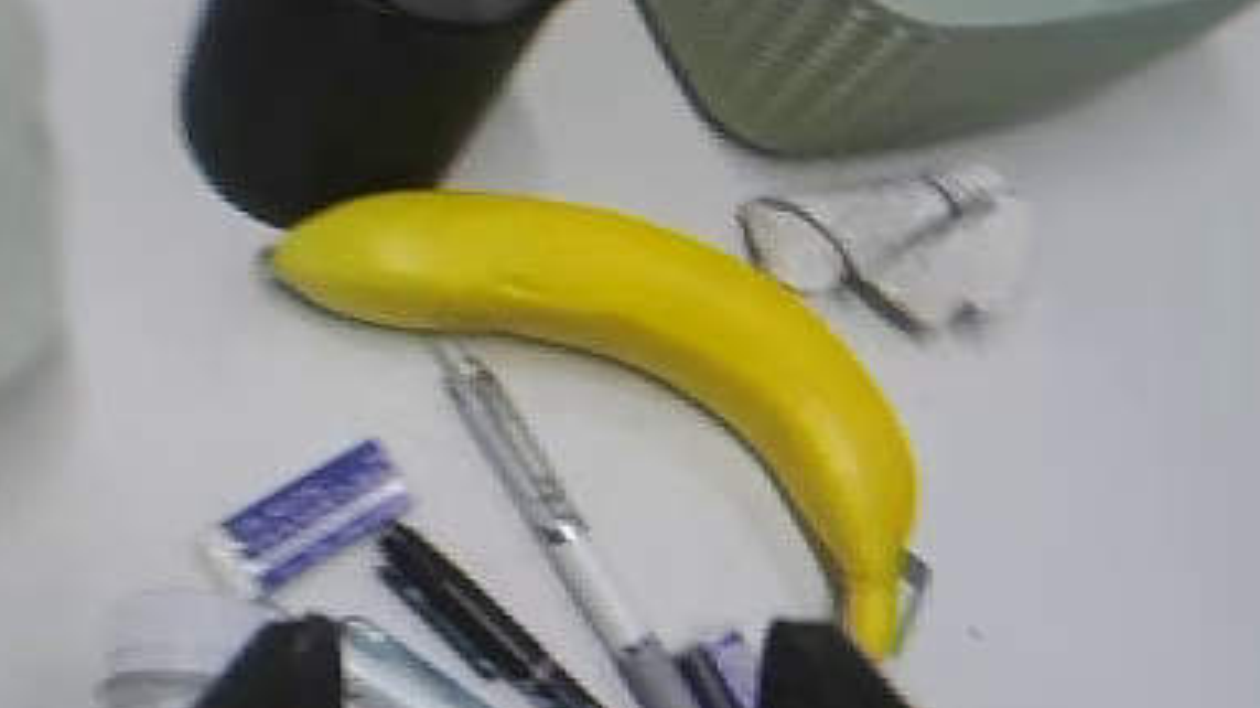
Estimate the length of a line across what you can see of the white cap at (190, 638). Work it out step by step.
True span ≈ 1.9 cm
Opposite edges: (190, 590), (190, 676)
Span in the image = 676 − 590 = 86 px
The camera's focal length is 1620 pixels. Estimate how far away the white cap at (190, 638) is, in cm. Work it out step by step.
Depth = focal length × true span / span in the image = 1620 × 1.9 / 86 = 35.8 cm
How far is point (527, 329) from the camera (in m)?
0.416
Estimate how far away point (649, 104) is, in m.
0.484
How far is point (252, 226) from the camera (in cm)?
42.1
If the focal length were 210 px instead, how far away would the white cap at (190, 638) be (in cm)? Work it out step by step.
Depth = focal length × true span / span in the image = 210 × 1.9 / 86 = 4.6 cm
